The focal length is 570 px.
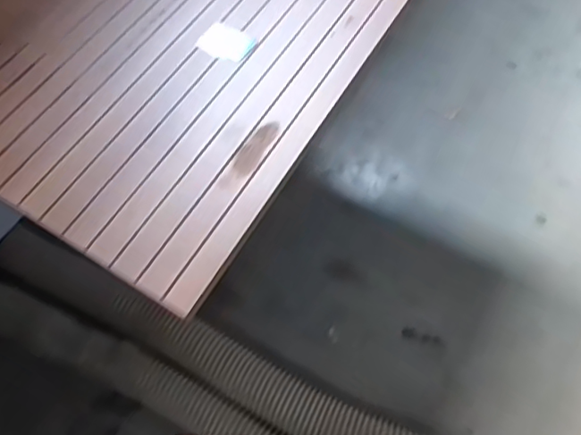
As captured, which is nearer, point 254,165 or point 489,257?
point 254,165

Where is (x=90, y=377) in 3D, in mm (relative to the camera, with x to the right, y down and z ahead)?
(-457, 357, 1391)

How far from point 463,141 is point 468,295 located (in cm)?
43.0

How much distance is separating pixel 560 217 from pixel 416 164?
38.6 centimetres

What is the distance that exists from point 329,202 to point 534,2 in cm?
100.4

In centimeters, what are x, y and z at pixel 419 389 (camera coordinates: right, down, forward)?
(29.3, 37.9, 135.6)

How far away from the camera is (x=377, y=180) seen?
156.5cm

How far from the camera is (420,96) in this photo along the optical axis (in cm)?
161.3

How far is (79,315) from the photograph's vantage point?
4.527 ft

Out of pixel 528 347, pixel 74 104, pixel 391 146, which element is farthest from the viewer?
pixel 391 146

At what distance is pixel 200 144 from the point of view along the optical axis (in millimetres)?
585

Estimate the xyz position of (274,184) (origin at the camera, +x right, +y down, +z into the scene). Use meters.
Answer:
(-0.015, -0.034, 0.557)

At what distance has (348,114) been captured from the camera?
160.4cm

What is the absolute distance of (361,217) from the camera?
4.985 feet

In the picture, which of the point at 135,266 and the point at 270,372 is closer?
the point at 135,266

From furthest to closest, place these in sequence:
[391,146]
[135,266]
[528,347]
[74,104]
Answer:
[391,146] > [528,347] > [74,104] > [135,266]

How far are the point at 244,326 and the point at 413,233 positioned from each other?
0.487m

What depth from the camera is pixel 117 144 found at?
59.1 cm

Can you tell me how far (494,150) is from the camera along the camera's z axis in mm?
1554

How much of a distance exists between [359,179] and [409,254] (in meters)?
0.244

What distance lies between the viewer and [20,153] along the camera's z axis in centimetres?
59.1

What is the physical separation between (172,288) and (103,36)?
0.332m

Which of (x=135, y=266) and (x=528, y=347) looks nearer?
(x=135, y=266)
